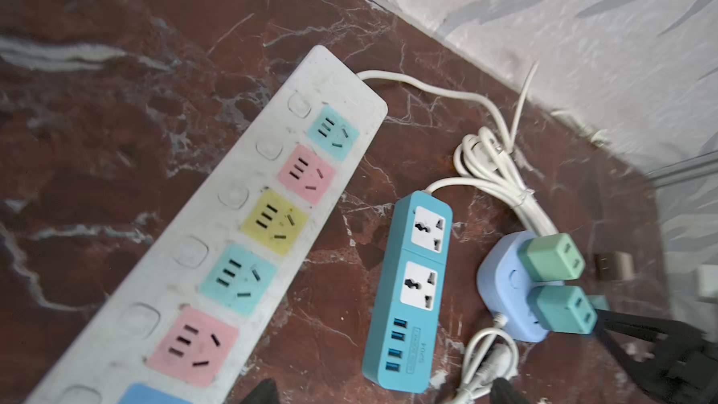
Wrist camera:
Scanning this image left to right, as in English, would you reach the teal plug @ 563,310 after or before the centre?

after

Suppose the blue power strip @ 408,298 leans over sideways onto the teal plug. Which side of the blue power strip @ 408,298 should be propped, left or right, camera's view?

right

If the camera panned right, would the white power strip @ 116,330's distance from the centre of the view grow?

yes

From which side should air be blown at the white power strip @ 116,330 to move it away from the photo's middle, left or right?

right

